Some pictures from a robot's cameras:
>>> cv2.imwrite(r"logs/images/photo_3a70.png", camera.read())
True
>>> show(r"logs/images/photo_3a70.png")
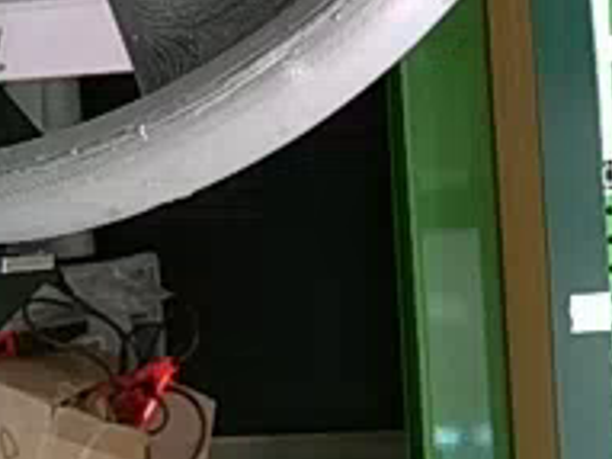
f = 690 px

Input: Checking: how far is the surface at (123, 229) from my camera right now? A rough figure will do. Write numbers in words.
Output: One thousand three hundred fifteen millimetres.
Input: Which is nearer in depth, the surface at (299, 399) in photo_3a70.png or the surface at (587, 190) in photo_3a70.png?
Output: The surface at (587, 190) in photo_3a70.png.
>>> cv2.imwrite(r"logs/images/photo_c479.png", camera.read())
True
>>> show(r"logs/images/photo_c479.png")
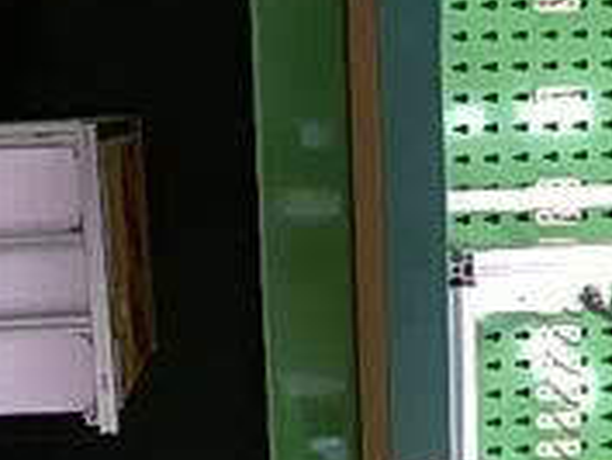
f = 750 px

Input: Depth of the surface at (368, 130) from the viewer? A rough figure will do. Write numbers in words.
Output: Four hundred sixty-two millimetres.
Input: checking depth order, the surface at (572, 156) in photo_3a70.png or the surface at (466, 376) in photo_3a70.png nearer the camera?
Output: The surface at (572, 156) in photo_3a70.png.
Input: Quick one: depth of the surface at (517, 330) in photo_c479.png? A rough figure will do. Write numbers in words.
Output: One thousand two hundred sixty-eight millimetres.
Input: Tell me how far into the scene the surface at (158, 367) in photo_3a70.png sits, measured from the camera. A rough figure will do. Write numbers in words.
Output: Eight hundred fifteen millimetres.
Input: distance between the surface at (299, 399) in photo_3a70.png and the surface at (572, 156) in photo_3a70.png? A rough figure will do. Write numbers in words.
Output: One thousand fifty-one millimetres.
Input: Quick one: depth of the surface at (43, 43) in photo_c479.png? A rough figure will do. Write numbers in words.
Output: One thousand two hundred thirty millimetres.
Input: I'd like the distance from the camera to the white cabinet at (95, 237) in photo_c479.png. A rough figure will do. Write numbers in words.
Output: Eight hundred forty-seven millimetres.
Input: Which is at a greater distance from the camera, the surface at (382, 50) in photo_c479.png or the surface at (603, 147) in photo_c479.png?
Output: The surface at (603, 147) in photo_c479.png.
